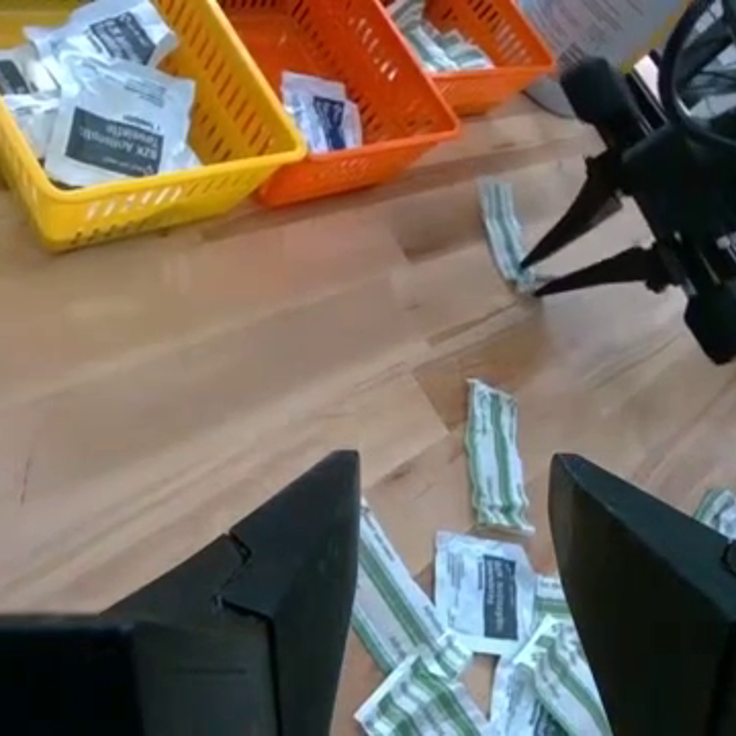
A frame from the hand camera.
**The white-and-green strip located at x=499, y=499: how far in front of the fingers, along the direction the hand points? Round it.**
20 centimetres

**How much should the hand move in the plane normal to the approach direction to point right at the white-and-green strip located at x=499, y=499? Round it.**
4 centimetres to the right, 12 centimetres down

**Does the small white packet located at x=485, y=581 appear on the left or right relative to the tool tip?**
Right

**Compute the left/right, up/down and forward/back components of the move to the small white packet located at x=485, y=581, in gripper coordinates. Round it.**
3 centimetres to the right, 14 centimetres down, 16 centimetres forward

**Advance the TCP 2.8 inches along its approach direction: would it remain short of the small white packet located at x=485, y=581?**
Yes

